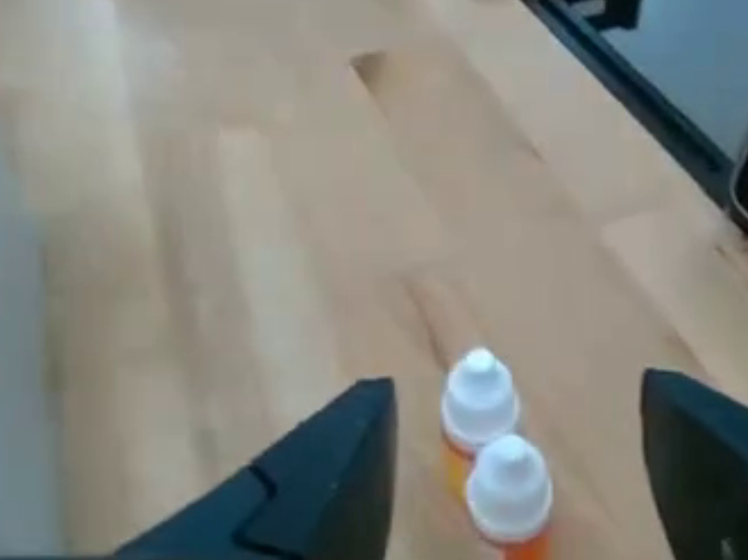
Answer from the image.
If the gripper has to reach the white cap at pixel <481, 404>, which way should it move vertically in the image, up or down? down
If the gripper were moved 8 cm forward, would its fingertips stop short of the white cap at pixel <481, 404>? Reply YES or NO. NO
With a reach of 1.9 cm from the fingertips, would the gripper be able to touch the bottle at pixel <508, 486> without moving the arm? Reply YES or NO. NO
